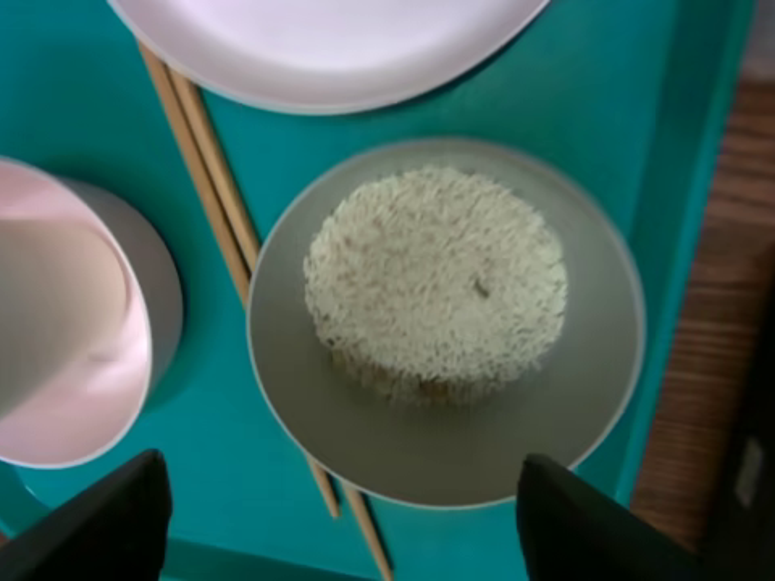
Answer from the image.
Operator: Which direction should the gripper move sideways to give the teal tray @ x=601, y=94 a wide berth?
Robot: left
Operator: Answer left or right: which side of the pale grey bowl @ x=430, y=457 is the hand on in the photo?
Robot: left
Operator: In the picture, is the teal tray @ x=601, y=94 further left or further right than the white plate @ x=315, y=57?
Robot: right
